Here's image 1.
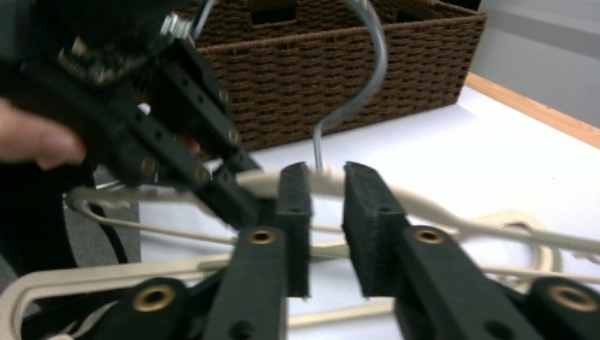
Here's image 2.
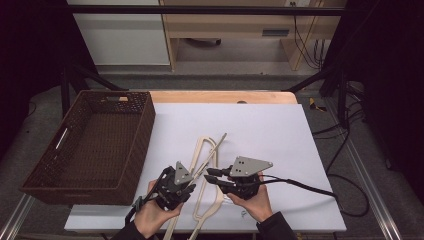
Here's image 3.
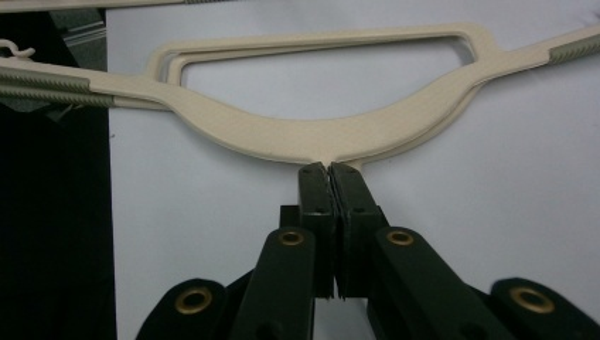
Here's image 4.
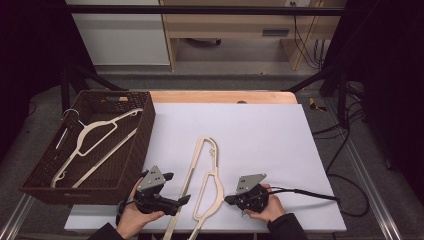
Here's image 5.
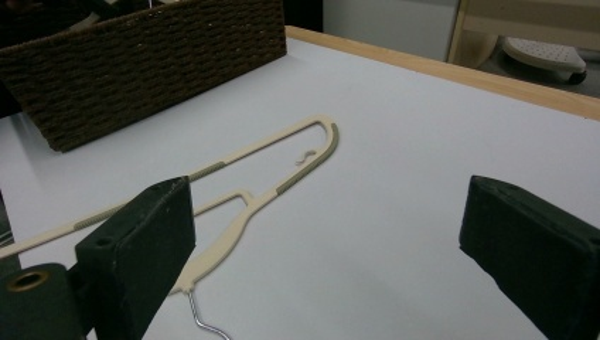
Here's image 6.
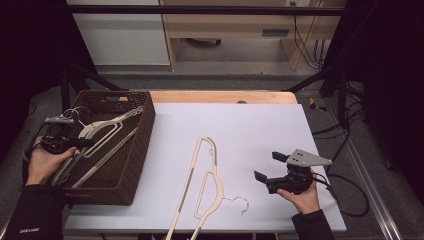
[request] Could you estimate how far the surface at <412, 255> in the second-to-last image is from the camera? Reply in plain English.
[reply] That's 227mm.
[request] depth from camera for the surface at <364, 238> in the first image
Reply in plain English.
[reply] About 82mm from the camera.
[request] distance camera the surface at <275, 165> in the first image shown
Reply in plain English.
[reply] I'd say 342mm.
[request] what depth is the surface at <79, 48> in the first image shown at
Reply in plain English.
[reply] I'd estimate 113mm.
